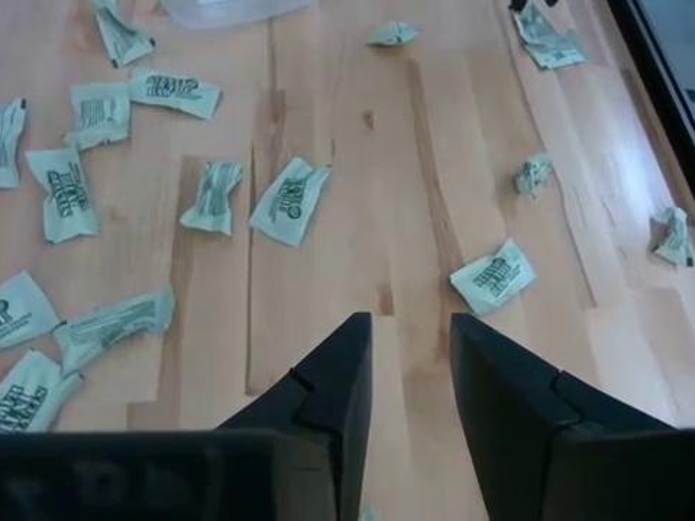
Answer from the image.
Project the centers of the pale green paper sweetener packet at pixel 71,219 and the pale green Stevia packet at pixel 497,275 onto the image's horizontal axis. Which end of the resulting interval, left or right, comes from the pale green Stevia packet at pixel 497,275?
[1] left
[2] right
[2]
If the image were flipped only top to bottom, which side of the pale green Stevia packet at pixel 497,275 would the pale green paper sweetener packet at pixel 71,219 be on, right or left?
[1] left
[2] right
[1]
